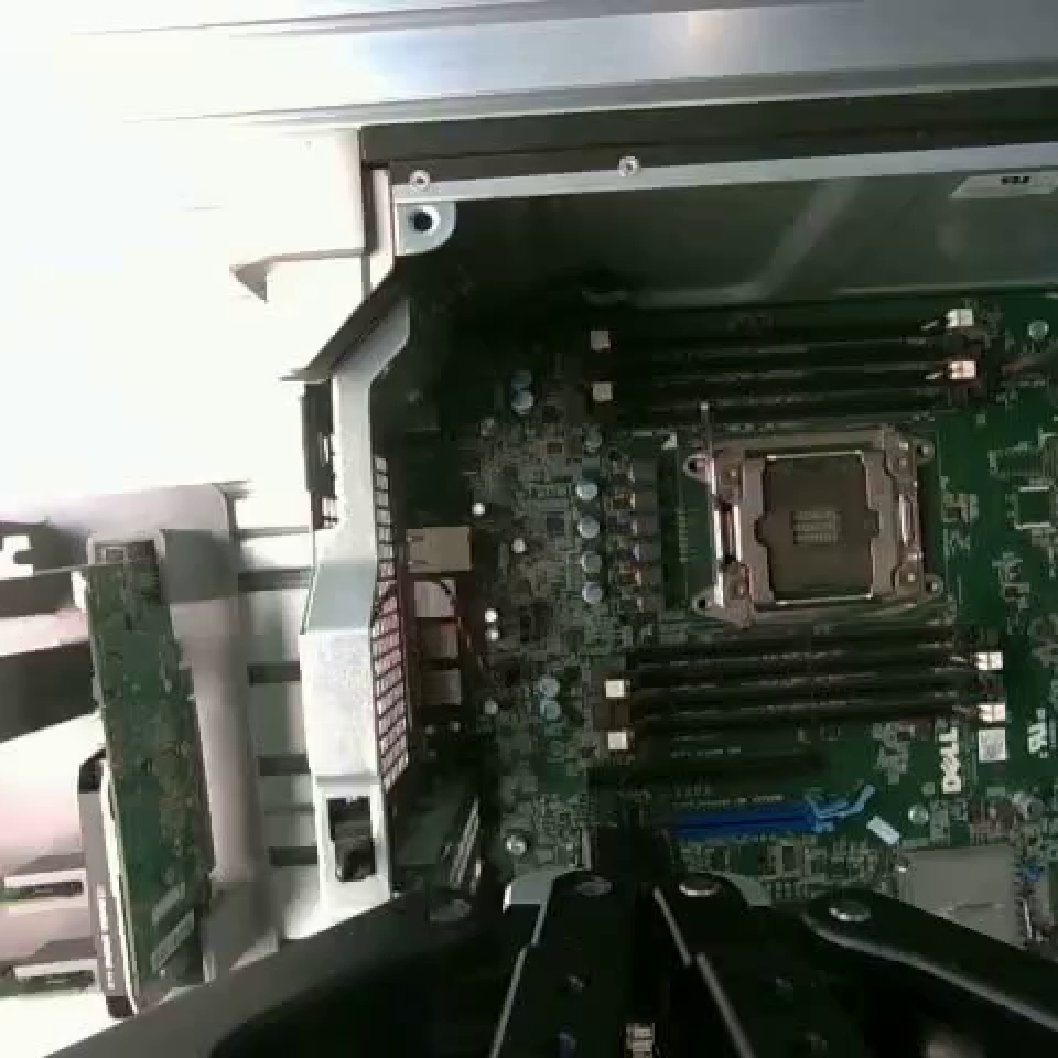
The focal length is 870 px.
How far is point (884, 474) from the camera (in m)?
0.35
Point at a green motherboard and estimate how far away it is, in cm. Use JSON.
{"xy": [922, 715], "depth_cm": 35.3}
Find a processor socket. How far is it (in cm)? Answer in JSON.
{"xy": [814, 508], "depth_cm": 35.3}
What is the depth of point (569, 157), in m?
0.21
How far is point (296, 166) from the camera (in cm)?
20.3
